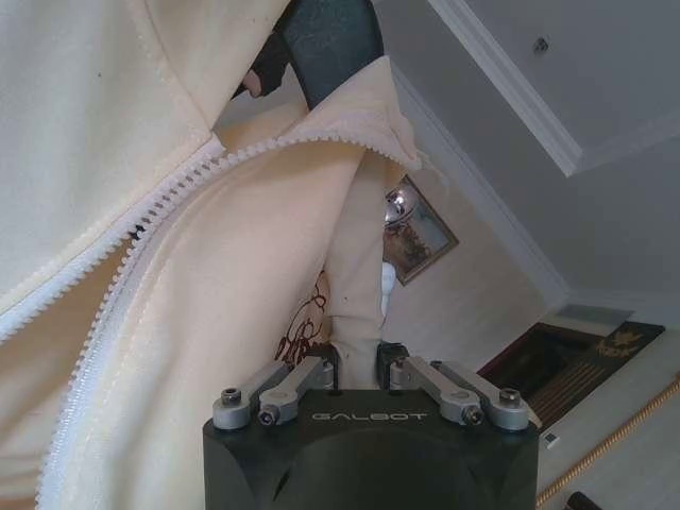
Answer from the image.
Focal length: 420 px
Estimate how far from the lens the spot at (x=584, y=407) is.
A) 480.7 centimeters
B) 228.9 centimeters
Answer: B
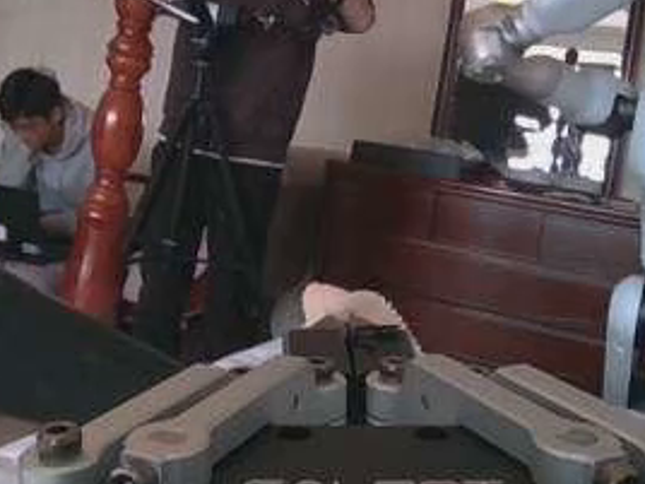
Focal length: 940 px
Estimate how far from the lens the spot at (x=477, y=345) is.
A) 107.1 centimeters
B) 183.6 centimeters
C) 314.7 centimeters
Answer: C
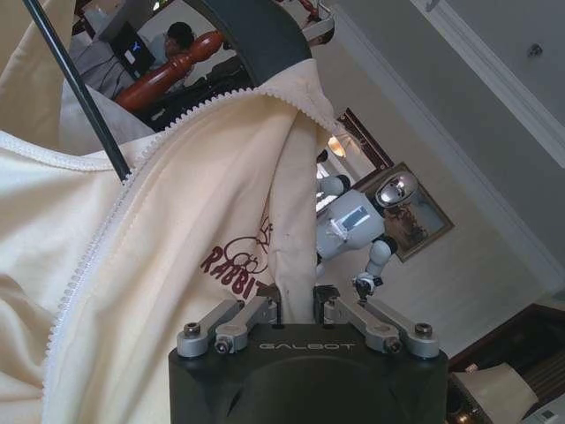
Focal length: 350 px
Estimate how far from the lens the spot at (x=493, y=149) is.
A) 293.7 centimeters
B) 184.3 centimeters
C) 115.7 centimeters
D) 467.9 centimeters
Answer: A
